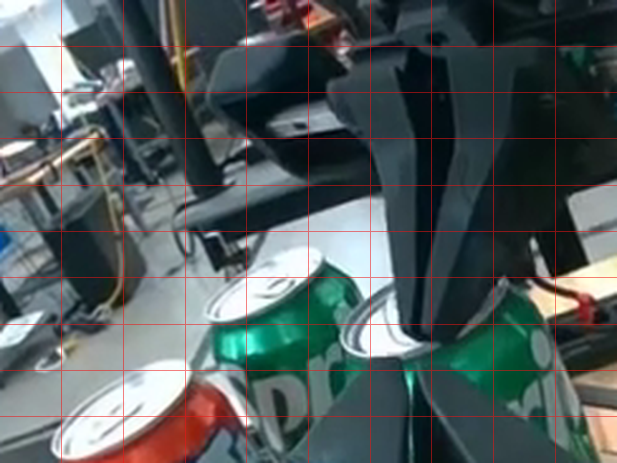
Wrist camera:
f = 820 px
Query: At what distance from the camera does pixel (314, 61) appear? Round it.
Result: Approximately 27 centimeters
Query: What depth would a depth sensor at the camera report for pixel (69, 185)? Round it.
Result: Approximately 476 centimeters
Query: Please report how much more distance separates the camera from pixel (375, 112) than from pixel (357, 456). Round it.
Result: Approximately 16 centimeters
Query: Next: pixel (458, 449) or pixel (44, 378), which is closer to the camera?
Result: Pixel (458, 449)
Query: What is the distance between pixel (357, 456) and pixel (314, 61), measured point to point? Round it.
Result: Approximately 21 centimeters
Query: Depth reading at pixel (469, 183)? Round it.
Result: Approximately 22 centimeters
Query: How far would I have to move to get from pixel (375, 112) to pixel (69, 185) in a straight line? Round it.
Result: Approximately 474 centimeters
